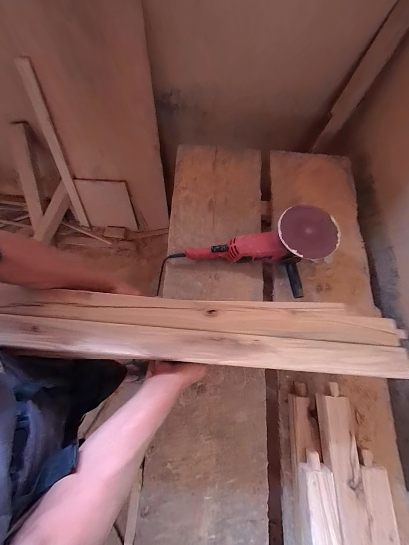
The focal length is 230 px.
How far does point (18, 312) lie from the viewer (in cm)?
44.1

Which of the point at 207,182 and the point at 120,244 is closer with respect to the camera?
the point at 207,182

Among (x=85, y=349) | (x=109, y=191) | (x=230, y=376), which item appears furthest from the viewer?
(x=109, y=191)

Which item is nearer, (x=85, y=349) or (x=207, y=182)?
(x=85, y=349)

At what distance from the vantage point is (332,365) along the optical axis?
1.463 feet

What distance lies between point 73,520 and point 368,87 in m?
1.46

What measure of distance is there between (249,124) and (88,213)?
116.1cm

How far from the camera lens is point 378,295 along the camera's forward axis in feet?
2.65

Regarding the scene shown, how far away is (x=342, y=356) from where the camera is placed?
455mm

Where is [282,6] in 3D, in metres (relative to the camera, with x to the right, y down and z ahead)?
(0.280, -0.963, 0.827)

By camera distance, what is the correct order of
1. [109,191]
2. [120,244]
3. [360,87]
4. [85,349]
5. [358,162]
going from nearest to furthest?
1. [85,349]
2. [360,87]
3. [358,162]
4. [109,191]
5. [120,244]

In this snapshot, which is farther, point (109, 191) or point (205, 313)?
point (109, 191)

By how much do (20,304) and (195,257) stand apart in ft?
1.46

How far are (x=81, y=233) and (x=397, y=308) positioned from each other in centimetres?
171.9

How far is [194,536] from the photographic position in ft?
1.78

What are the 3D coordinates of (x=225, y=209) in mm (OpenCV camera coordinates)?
(76, -232, 844)

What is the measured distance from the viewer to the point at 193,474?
22.78 inches

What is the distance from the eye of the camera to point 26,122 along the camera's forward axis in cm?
128.6

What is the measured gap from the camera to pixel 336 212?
2.757ft

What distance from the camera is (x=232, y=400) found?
63.1cm

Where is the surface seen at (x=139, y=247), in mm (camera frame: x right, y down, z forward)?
(-444, -168, 1553)

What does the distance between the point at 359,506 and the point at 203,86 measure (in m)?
1.59

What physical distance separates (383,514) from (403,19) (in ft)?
4.59
